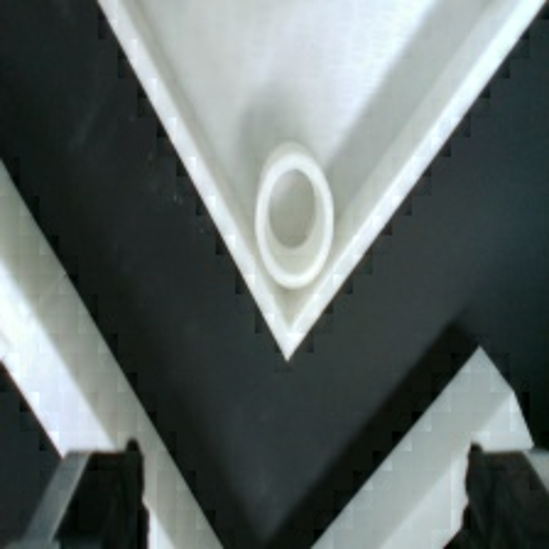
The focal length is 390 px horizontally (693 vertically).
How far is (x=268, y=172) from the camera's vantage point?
16.1 centimetres

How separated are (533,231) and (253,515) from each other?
0.17 m

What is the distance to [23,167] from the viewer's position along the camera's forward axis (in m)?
0.18

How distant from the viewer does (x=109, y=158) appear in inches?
7.10

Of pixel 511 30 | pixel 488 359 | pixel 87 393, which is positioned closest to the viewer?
pixel 511 30

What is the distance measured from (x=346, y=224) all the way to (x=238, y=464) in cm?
9.4

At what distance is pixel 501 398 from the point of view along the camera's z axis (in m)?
0.18

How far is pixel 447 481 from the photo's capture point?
0.18m

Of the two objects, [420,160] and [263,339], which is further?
[263,339]

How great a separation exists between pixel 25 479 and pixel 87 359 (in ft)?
0.23

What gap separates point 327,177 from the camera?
0.604 ft

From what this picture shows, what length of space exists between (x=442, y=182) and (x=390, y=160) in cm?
3.2

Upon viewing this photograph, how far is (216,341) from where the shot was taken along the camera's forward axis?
197 mm

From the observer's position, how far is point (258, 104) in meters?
0.18

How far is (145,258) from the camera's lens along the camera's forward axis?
18.9 centimetres

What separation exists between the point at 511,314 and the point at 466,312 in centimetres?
2.4

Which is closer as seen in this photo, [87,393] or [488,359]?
[87,393]

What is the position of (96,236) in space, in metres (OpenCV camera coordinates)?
(-0.087, -0.009, 0.186)

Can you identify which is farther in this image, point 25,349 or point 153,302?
point 153,302

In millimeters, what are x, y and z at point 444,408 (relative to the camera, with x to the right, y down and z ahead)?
(85, 40, 199)

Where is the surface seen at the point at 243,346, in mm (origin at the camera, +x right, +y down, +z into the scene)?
(-18, 22, 198)

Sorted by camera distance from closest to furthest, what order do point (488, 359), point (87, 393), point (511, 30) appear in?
point (511, 30) < point (87, 393) < point (488, 359)

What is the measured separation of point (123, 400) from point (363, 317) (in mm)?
120
